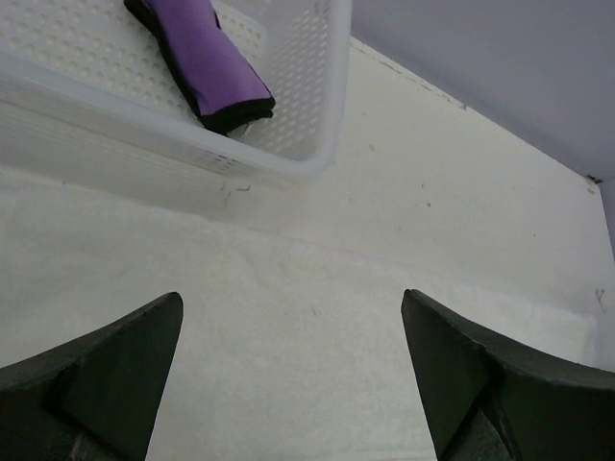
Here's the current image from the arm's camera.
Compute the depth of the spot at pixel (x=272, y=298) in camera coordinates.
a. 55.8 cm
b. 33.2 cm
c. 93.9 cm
b
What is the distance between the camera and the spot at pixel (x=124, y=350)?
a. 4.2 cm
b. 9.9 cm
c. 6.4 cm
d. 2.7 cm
b
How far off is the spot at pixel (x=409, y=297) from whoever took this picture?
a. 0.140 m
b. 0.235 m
a
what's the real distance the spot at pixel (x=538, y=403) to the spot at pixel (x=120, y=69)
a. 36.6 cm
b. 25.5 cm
a
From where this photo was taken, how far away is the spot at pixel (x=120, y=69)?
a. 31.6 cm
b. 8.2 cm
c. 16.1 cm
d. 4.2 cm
a
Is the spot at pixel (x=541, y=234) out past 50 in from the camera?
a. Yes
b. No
b
